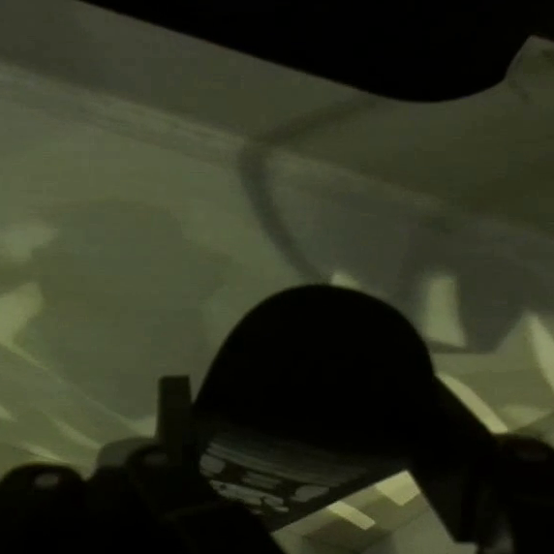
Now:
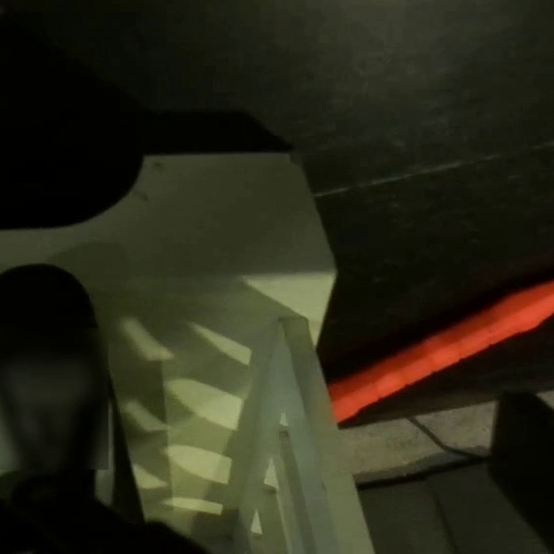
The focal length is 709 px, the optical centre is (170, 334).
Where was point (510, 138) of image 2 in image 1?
out of view
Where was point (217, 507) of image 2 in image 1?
[367, 522]
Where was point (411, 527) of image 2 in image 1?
hidden
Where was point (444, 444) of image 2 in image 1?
hidden
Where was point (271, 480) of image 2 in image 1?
hidden
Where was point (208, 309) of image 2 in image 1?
out of view
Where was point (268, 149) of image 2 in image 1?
out of view
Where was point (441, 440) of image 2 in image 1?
hidden
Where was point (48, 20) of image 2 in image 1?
out of view
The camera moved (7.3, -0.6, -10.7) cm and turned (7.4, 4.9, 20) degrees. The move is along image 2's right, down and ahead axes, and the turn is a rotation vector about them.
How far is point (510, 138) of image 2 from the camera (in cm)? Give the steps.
Same point in image 1: out of view, so can't triangulate
Depth by eye ≈ 36.0 cm
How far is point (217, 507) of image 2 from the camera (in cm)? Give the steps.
Same point in image 1: (367, 522)
Lens distortion: small
Without the rotation = (367, 522) rotated by (-7.4, -4.9, -20) degrees = (379, 545)
Shift in x = 379 - 217 = 162 px
Pixels from centre = 379 - 170 = 209 px
Depth = (focal length · move right - pixels from centre · move ahead) / shift = (709 · 7.3 - 209 · (-10.7)) / 162 = (5175.7 - (-2236.3)) / 162 = 7412 / 162 = 45.8 cm
